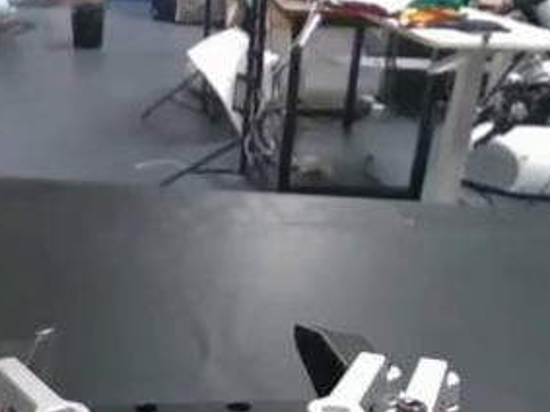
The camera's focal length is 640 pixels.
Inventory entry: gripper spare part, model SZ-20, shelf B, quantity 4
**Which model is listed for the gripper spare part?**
SZ-20

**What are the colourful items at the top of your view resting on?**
The table in the background.

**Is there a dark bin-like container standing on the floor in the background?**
Yes, a dark bin-like container stands on the floor at the upper left.

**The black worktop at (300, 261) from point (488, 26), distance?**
127.3 centimetres

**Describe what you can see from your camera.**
A bare, dark work surface fills the lower half of the view, with white and black gripper parts at the bottom edge. Beyond it is a grey floor with a cluttered table, black metal framing, cables and a white panel on dark legs. More equipment is crowded along the right side.

